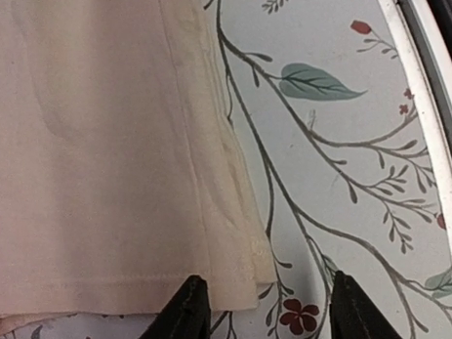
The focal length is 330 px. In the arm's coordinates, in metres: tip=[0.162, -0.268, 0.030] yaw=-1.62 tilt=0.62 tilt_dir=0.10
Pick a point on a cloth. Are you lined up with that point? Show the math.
Cloth: at (106, 190)
Going straight down, the gripper lands at: (278, 267)
Gap right in the picture ≈ -0.075 m
Gap up in the picture ≈ 0.028 m
Picture right, in the arm's axes = (cos(yaw), sin(yaw)) = (cos(-1.62), sin(-1.62)) = (-0.049, -0.999)
Picture up, in the arm's axes = (-sin(yaw), cos(yaw)) = (0.999, -0.049)
Move = gap right × picture right + gap up × picture up = -0.075 × (-0.049, -0.999) + 0.028 × (0.999, -0.049) = (0.032, 0.074) m
Target = tip + move = (0.162, -0.268) + (0.032, 0.074) = (0.194, -0.194) m
Distance to move = √(0.032² + 0.074²) = 0.081 m
Lined up (within 0.02 m)? 0.081 ≥ 0.02, so no
